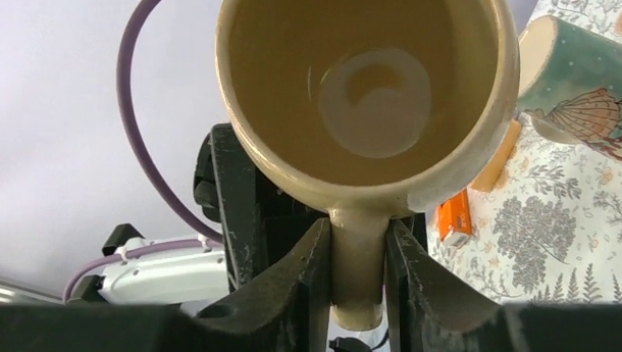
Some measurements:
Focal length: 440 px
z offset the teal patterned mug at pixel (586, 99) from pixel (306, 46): 16 centimetres
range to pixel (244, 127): 13 centimetres
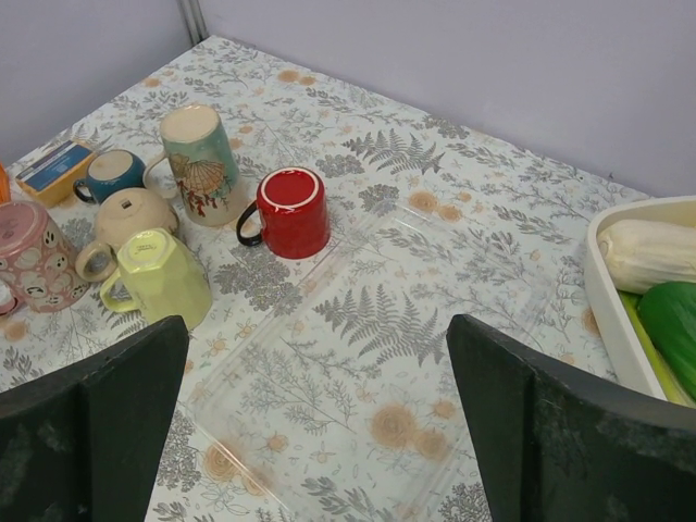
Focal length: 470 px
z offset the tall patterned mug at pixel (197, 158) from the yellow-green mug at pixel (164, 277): 8 centimetres
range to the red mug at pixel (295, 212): 54 centimetres
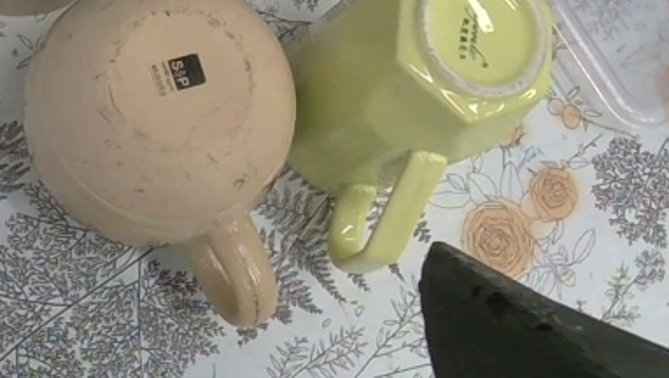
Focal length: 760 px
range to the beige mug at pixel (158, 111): 24 centimetres
